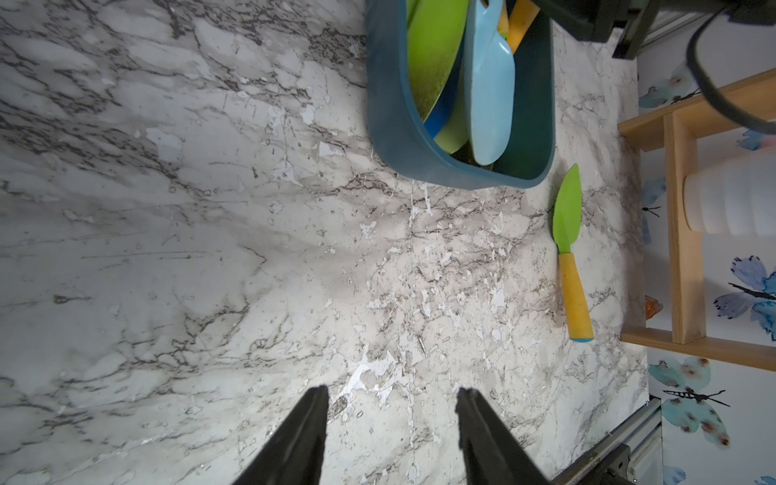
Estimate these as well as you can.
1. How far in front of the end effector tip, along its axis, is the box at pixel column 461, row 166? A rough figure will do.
~11 cm.
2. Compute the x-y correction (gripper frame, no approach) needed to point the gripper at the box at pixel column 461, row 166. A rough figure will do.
Right by 4 cm, up by 5 cm.
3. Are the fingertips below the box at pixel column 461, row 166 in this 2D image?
Yes.
